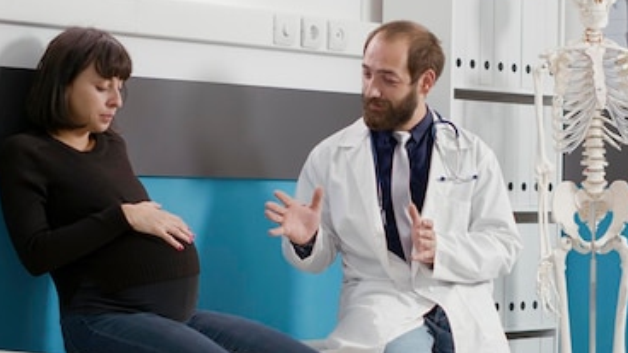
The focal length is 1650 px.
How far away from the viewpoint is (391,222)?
4588mm

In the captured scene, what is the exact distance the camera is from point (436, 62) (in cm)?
471

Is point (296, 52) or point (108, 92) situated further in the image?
point (296, 52)

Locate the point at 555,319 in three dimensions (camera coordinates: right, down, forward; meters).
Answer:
(0.81, 0.48, 5.50)

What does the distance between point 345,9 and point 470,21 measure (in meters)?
0.39

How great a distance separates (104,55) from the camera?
4.18 meters

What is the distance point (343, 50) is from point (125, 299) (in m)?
1.33

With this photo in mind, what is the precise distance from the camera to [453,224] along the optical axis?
4.60m

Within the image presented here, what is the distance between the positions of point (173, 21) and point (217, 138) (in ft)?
1.22

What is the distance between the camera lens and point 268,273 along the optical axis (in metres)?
4.92

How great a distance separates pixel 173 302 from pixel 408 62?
988 mm

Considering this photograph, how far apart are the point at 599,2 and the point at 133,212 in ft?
6.00

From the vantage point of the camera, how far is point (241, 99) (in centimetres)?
481

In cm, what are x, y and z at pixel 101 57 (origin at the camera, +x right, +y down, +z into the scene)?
(-53, -30, 418)

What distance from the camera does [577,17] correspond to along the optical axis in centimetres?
579

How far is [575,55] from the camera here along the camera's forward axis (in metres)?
5.10

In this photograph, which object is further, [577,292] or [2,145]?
[577,292]

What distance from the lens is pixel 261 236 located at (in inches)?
193

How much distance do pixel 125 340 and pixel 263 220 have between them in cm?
100

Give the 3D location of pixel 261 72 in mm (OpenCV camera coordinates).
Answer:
(-154, -308, 4897)

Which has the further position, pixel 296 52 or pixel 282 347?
pixel 296 52
